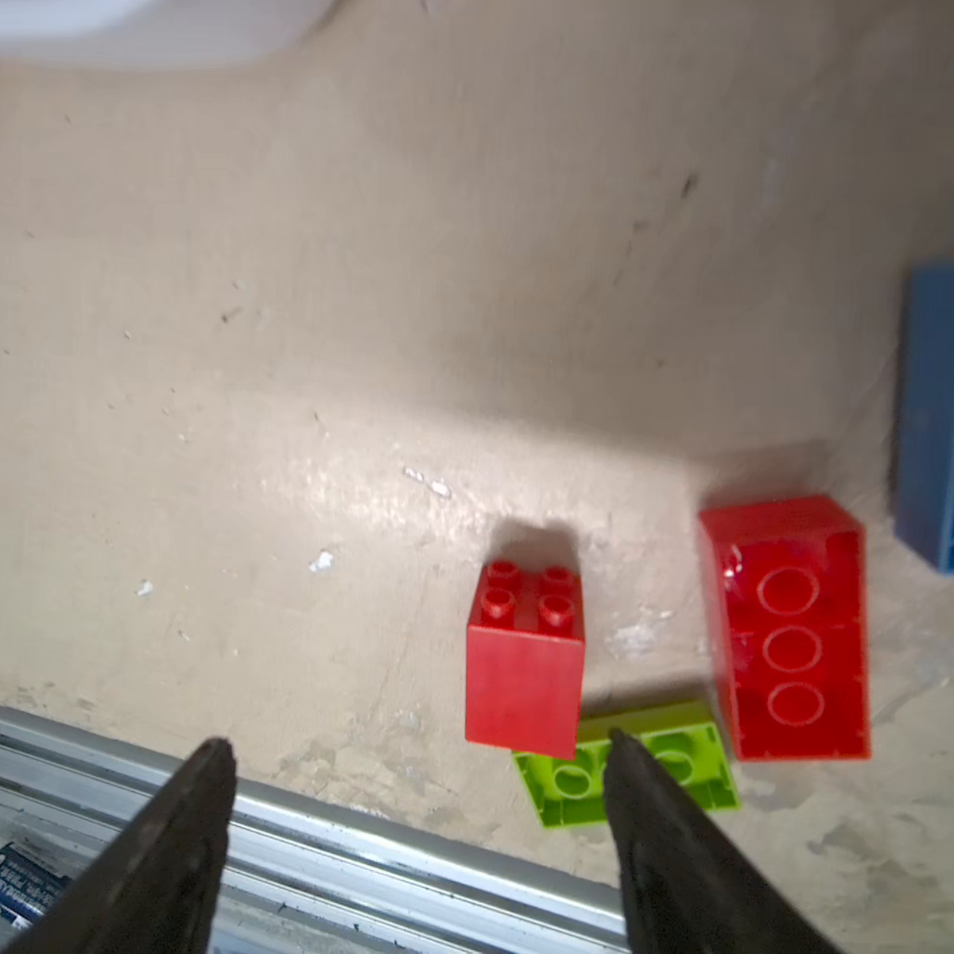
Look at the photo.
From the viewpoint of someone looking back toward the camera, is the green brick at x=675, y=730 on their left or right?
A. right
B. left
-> B
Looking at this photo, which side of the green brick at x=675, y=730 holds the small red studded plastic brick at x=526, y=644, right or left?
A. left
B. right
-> A
